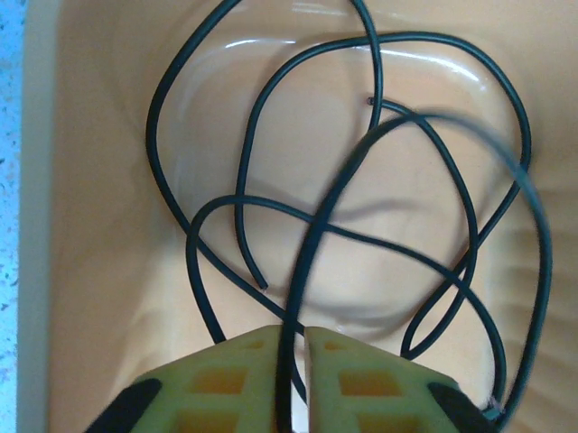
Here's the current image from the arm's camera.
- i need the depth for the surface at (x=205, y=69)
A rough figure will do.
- 0.12 m
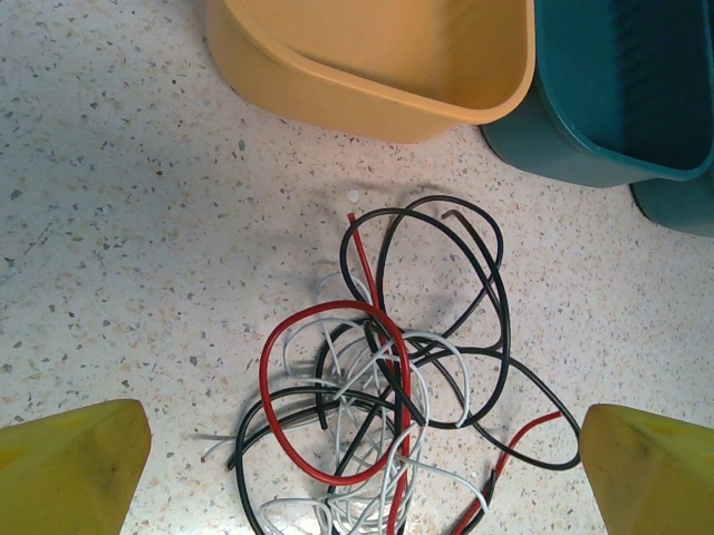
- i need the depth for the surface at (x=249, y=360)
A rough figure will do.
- 0.20 m
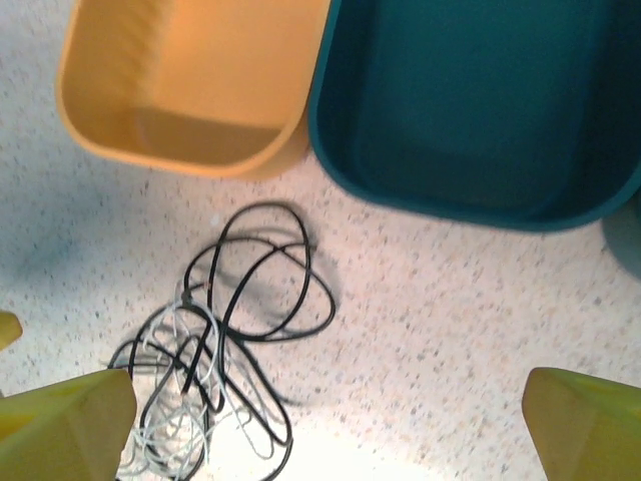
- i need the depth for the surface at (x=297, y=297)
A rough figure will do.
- 0.27 m
